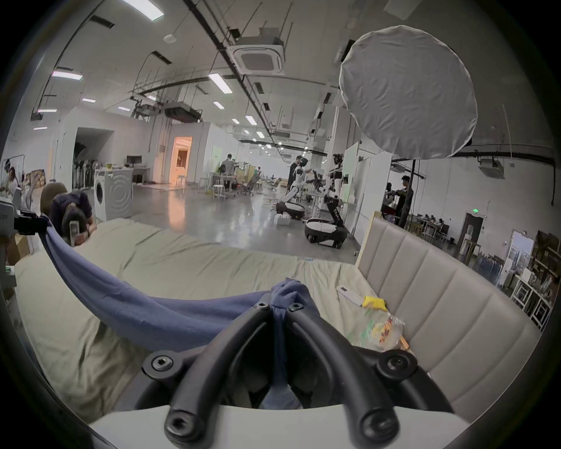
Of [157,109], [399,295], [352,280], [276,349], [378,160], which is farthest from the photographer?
[157,109]

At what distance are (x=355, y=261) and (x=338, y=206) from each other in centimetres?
96.5

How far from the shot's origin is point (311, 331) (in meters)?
0.07

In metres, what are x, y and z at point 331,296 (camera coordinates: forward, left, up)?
(0.677, -0.229, -0.322)

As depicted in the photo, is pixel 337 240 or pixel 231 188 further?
pixel 231 188

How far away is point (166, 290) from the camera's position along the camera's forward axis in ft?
1.68

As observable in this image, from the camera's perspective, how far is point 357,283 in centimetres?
80.2

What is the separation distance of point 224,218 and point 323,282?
9.453ft

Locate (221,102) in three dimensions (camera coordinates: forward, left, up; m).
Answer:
(5.802, 2.637, 5.485)

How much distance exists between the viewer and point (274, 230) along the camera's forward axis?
308.7 cm

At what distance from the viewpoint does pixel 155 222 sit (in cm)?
235.4

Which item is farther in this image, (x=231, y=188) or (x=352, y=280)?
(x=231, y=188)

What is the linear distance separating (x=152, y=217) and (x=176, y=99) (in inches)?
230.57

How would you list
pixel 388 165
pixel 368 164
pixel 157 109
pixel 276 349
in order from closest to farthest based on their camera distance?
pixel 276 349 → pixel 388 165 → pixel 368 164 → pixel 157 109

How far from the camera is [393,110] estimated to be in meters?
0.65

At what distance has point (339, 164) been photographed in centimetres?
253.1

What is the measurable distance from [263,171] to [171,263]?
6.73 meters

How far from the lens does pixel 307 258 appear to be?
103.4 cm

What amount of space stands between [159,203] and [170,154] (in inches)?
162.47

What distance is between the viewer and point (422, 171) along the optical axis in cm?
596.5

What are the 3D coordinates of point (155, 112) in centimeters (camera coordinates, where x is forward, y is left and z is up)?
(473.4, 547.5, 487.5)

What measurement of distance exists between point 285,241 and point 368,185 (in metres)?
1.95

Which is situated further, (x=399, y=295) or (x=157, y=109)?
(x=157, y=109)
